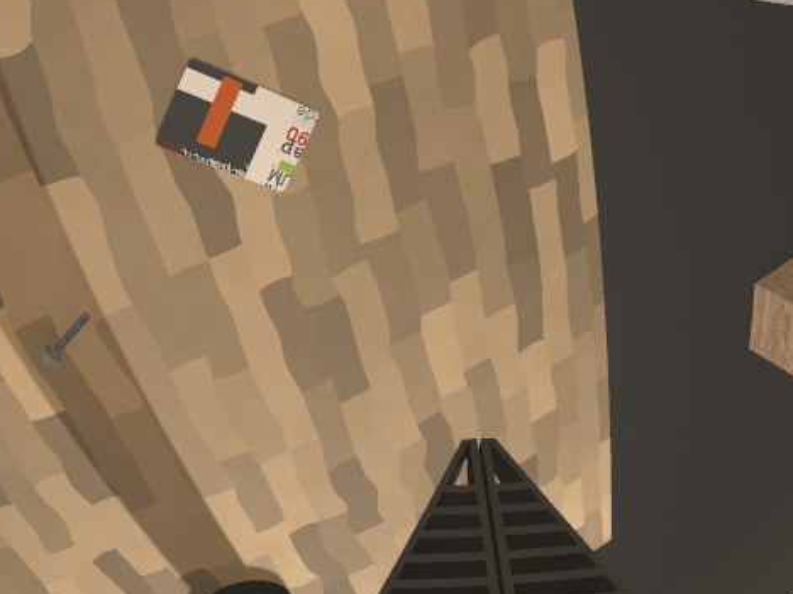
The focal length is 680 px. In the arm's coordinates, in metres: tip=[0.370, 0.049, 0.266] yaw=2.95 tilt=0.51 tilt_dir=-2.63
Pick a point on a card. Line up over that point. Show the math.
Card: pixel (236, 126)
Going straight down, the gripper lands at: (216, 133)
Gap right in the image: about 0.013 m
Gap up in the image: about 0.002 m
Image right, in the arm's axes = (cos(yaw), sin(yaw)) = (cos(2.95), sin(2.95)) = (-0.982, 0.190)
Image up, in the arm's axes = (-sin(yaw), cos(yaw)) = (-0.190, -0.982)
Move = gap right * image right + gap up * image up = 0.013 * (-0.982, 0.190) + 0.002 * (-0.190, -0.982) = (-0.013, 0.001) m
New position = tip + move = (0.370, 0.049) + (-0.013, 0.001) = (0.357, 0.050) m
Length of the move = sqrt((-0.013)^2 + 0.001^2) = 0.013 m
Lined up before moving (within 0.02 m)? 0.013 < 0.02, so yes
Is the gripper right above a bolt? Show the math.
Bolt: pixel (55, 352)
Going straight down, the gripper lands at: (216, 133)
Gap right in the image: about -0.116 m
Gap up in the image: about -0.120 m
Image right, in the arm's axes = (cos(yaw), sin(yaw)) = (cos(2.95), sin(2.95)) = (-0.982, 0.190)
Image up, in the arm's axes = (-sin(yaw), cos(yaw)) = (-0.190, -0.982)
Move = gap right * image right + gap up * image up = -0.116 * (-0.982, 0.190) + (-0.120) * (-0.190, -0.982) = (0.137, 0.096) m
New position = tip + move = (0.370, 0.049) + (0.137, 0.096) = (0.507, 0.145) m
Length of the move = sqrt(0.137^2 + 0.096^2) = 0.167 m
Lined up (within 0.02 m)? 0.167 >= 0.02, so no
